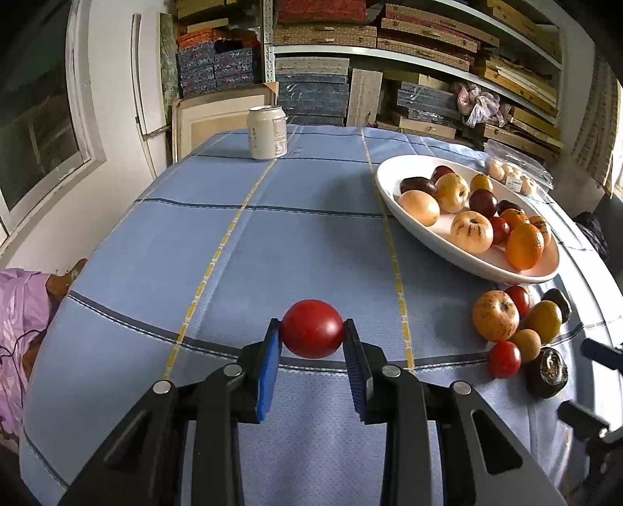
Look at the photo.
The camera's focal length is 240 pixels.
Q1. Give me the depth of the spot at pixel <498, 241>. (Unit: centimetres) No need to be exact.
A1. ~20 centimetres

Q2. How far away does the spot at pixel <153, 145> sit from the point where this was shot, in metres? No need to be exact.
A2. ~1.04 metres

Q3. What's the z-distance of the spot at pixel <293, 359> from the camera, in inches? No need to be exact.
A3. ~6 inches

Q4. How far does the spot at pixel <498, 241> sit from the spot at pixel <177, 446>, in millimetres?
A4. ~291 millimetres

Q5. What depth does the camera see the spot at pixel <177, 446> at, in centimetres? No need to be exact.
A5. ~5 centimetres

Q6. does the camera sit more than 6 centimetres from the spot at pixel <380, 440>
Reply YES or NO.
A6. YES

